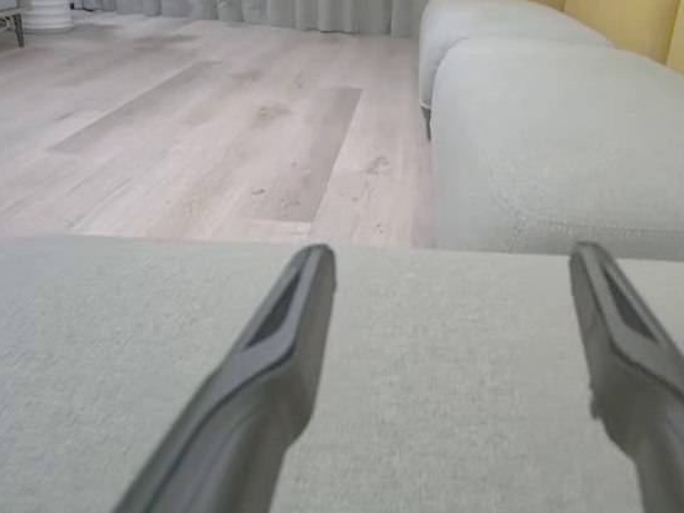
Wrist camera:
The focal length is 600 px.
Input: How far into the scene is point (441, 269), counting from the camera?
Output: Roughly 16.3 inches from the viewpoint.
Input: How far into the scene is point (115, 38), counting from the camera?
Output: Roughly 116.9 inches from the viewpoint.
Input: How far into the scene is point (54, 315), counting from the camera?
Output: Roughly 14.6 inches from the viewpoint.
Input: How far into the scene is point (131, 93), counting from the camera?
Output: Roughly 84.9 inches from the viewpoint.
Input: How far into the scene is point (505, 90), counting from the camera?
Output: Roughly 37.4 inches from the viewpoint.
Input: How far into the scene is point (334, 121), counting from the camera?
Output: Roughly 76.3 inches from the viewpoint.
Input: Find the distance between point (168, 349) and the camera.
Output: 13.2 inches.
